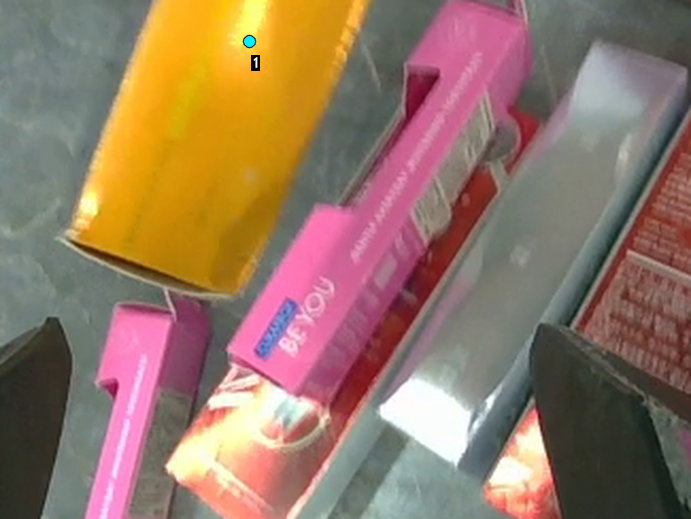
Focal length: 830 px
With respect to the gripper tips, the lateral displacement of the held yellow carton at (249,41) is 9 millimeters left.
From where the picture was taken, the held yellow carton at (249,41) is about 165 millimeters away.
